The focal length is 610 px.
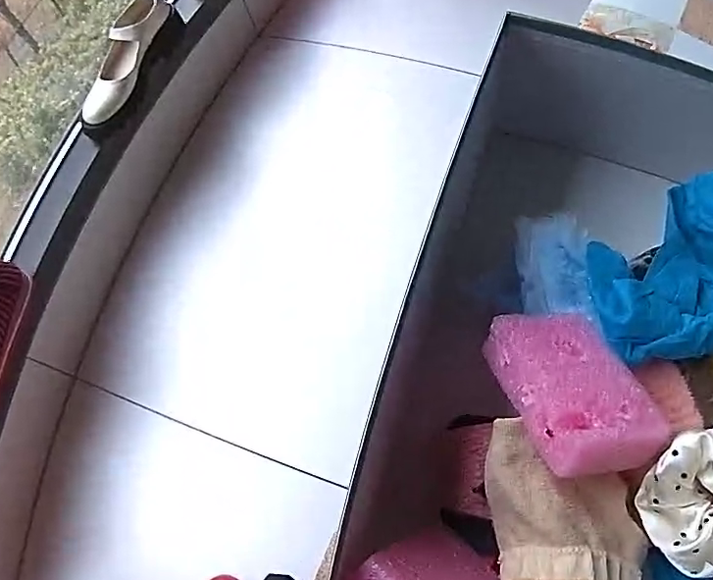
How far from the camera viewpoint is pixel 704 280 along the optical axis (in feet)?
0.754

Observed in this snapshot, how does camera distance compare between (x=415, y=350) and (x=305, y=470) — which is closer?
(x=415, y=350)

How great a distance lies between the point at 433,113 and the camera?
3.393 ft

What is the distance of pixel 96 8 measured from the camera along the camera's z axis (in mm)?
1057

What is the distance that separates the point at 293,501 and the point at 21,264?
562 millimetres

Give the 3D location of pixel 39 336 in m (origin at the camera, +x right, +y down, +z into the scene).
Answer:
(-0.503, 0.043, 0.857)

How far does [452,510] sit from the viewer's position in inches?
9.73

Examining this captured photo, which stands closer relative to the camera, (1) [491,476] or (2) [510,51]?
(1) [491,476]

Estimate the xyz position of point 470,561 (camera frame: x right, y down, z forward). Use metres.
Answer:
(0.044, 0.111, 0.226)

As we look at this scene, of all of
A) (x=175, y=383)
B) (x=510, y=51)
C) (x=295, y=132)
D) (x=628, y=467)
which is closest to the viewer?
(x=628, y=467)

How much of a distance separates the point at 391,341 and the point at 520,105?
18.2 centimetres

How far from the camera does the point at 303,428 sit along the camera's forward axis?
0.863 meters

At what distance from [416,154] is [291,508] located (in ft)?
1.965

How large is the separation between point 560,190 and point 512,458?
17.8cm

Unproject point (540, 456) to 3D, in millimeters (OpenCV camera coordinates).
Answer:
(64, 58, 198)

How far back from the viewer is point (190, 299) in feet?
3.185

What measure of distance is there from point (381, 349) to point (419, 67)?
1.797ft

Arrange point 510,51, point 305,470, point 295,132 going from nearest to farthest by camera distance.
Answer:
point 510,51
point 305,470
point 295,132

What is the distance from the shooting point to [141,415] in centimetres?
91.6

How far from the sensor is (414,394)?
290 millimetres

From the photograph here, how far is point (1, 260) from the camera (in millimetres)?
850

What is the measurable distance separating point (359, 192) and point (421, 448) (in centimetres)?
74.7

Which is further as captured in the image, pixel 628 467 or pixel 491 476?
pixel 491 476
